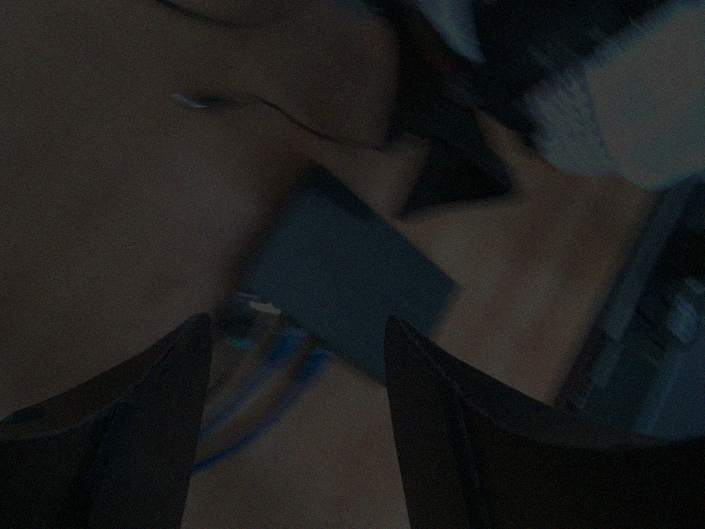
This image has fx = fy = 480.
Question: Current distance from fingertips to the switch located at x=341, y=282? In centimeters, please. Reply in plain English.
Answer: 19.1 centimeters, roughly.

